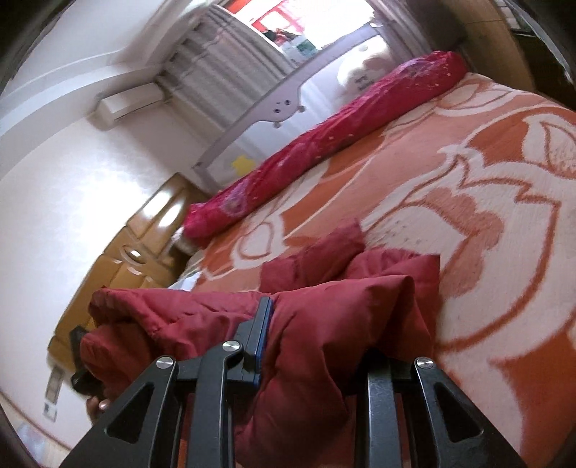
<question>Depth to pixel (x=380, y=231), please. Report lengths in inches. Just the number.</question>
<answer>15.6</answer>
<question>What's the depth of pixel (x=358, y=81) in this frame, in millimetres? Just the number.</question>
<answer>1016</answer>
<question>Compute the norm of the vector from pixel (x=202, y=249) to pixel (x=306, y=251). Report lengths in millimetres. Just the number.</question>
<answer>1095</answer>
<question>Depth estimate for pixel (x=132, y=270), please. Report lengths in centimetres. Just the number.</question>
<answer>111.1</answer>
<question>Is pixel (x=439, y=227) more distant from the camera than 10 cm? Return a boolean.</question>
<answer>true</answer>
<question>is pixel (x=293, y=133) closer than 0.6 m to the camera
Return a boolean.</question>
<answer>false</answer>
